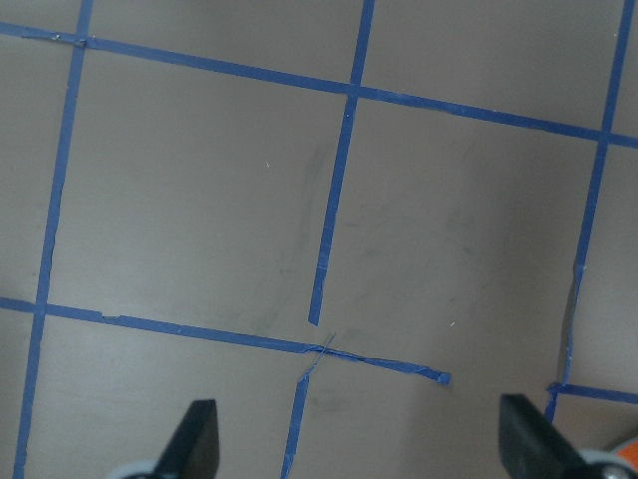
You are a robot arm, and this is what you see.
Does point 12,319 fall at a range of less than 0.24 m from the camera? no
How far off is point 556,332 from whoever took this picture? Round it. ~0.44 m
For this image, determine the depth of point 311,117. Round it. ~0.41 m
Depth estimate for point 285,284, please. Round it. ~0.42 m
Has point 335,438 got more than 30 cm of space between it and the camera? yes
